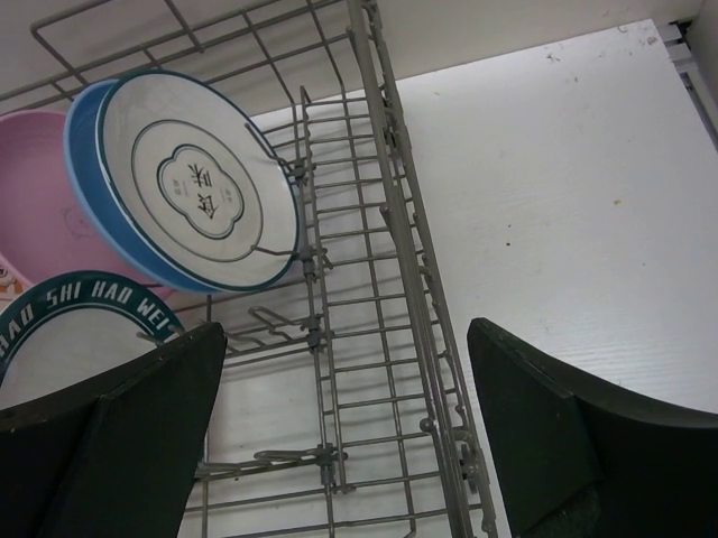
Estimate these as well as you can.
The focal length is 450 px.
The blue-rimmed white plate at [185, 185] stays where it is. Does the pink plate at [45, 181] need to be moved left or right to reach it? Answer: Right
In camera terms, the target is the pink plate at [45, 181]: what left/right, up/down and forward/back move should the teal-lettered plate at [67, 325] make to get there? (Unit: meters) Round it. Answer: Left: 0.05 meters, up: 0.11 meters, forward: 0.05 meters
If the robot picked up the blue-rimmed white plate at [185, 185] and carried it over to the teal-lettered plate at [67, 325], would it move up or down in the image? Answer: Down
